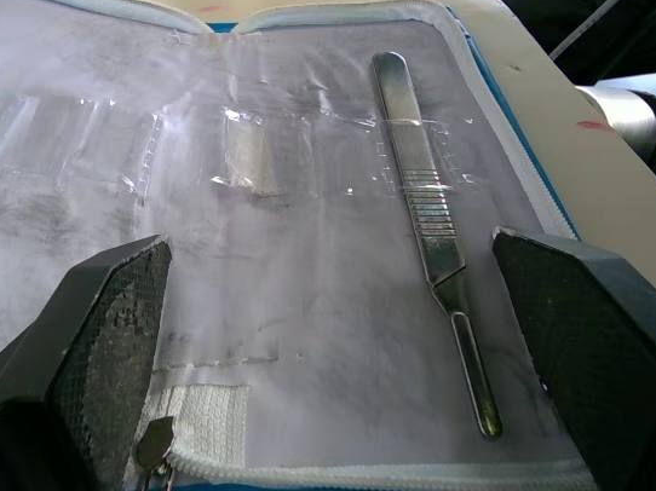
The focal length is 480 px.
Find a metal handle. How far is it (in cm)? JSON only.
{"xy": [489, 423], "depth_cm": 7.8}
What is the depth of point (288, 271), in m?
0.098
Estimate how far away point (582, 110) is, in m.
0.141
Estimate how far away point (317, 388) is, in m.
0.081
